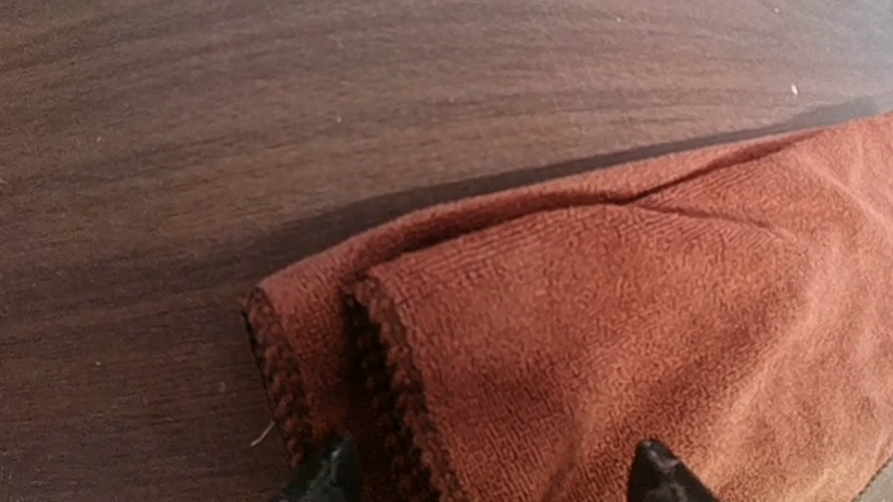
Still short of the cloth near (740, 303) after the jaws advance 90 millimetres straight ahead?
Answer: nope
What is the lateral distance, with direction, from the gripper tips to the cloth near (740, 303)? Reply in plain English.
Answer: Roughly 71 millimetres to the right for the cloth near (740, 303).
vertical gripper-frame offset to the cloth near (740, 303)? Reply in plain English.
Answer: Estimate: 7 millimetres up.
